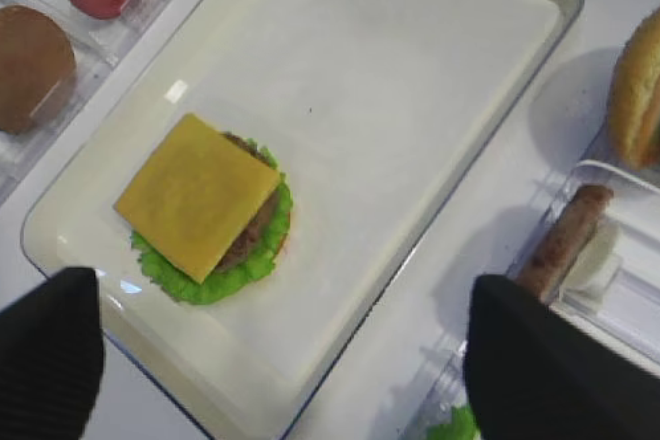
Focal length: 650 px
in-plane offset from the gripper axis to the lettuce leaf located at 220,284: Left by 4.4 centimeters and down by 14.8 centimeters
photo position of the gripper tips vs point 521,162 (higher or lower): Lower
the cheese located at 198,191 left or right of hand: Left
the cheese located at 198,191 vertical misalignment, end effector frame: Down by 9.6 centimeters
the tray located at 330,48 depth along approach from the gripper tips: 38.1 centimeters
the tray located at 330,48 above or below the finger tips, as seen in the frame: Above
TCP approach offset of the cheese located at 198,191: 27.4 centimeters
